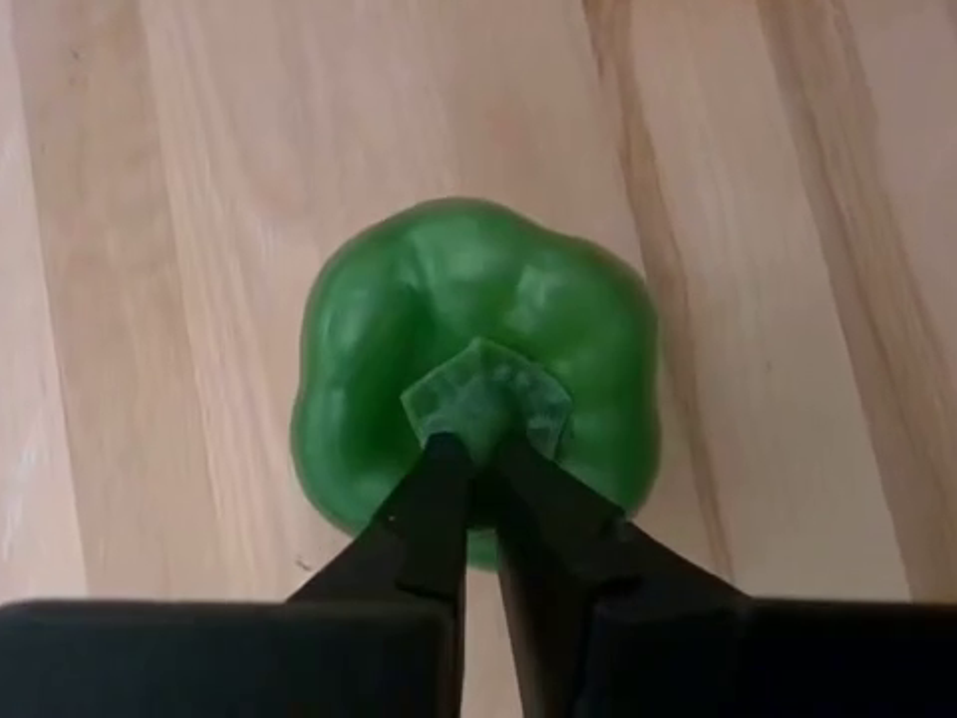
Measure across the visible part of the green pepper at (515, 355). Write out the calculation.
Physical span ~ 6.6 cm
Endpoints: (301, 374), (655, 344)
Apparent span = sqrt((655 - 301)**2 + (374 - 344)**2) = 355 px
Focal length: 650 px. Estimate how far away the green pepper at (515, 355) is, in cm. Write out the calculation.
Distance from the camera = focal length * physical span / apparent span = 650 * 6.6 / 355 = 12.1 cm
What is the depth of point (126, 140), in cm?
21.2
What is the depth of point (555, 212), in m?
0.19
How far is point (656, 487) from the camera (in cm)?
17.9
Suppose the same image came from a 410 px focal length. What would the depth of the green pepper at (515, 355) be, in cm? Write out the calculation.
Distance from the camera = focal length * physical span / apparent span = 410 * 6.6 / 355 = 7.6 cm
